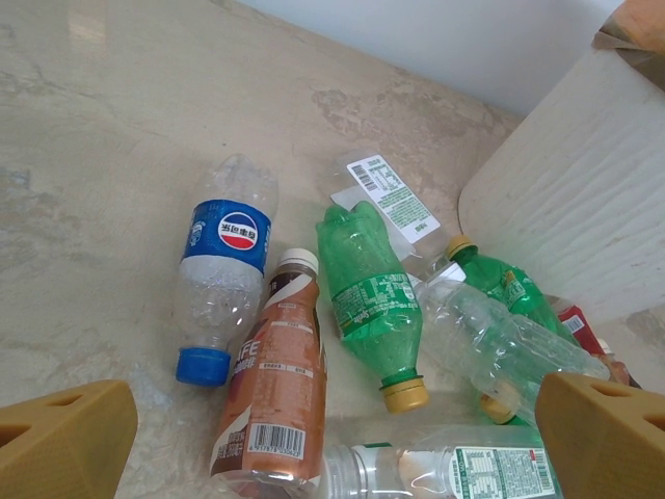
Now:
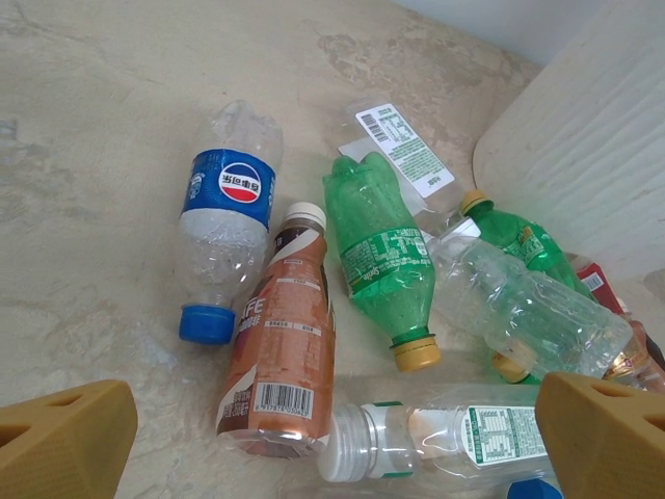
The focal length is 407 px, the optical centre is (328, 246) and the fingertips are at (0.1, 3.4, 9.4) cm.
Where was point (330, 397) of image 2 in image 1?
[322, 438]
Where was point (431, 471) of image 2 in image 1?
out of view
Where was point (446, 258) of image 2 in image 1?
[433, 301]
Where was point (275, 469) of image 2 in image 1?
out of view
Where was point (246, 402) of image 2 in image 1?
[241, 443]
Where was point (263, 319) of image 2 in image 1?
[258, 361]
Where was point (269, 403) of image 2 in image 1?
[262, 444]
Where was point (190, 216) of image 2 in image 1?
[190, 262]
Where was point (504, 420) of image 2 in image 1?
[490, 461]
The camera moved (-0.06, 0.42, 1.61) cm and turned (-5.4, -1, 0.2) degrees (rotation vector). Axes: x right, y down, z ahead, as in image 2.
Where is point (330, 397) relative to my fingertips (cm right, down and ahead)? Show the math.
Match in image 1: (322, 438)
Lens distortion: small
With the camera's turn undone = (322, 438) rotated by (5.4, 1, -0.2) degrees = (330, 393)
Parallax in y = 393 − 397 = -4 px, too small to triangulate
Depth ≈ 21.1 cm
Right of the camera = (x − centre x) × depth ÷ focal length = (330 − 328) × 21.1 ÷ 407 = 0.1 cm
Down from the camera = (y − centre y) × depth ÷ focal length = (397 − 246) × 21.1 ÷ 407 = 7.8 cm
Offset = (right, down, depth) − fingertips = (0.1, 7.8, 21.1) − (0.1, 3.4, 9.4) = (0.0, 4.4, 11.7) cm
Is that point where the fingertips would close? no
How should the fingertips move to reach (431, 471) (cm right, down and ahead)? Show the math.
Match in image 1: out of view, so can't triangulate
Depth ≈ 23.3 cm
Right of the camera ≈ 6.0 cm
Down from the camera ≈ 13.0 cm
Offset = (right, down, depth) − fingertips = (6.0, 13.0, 23.3) − (0.1, 3.4, 9.4) = (5.9, 9.6, 13.9) cm
Is that point where the fingertips would close? no
